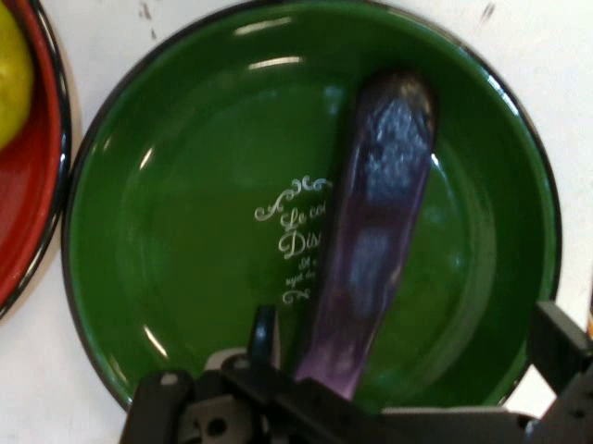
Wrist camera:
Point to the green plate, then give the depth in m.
(185, 231), 0.281 m

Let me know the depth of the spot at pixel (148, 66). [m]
Roughly 0.245 m.

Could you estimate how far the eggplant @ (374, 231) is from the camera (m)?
Roughly 0.252 m.

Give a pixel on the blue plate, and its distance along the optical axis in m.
Not in the image.

